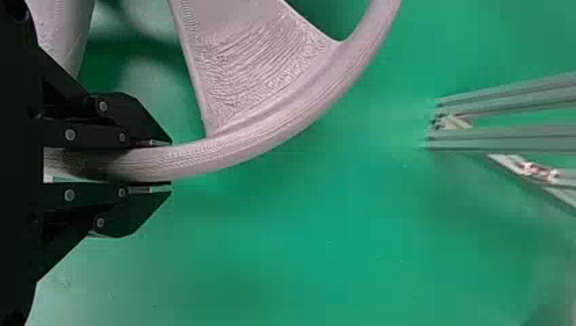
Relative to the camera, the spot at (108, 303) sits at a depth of 8.4 inches.
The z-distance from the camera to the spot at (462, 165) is 13.7 inches.
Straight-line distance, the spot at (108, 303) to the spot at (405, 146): 11.9 inches.
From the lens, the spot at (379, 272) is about 12.2 inches away.
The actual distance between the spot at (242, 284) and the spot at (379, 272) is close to 5.8 inches.
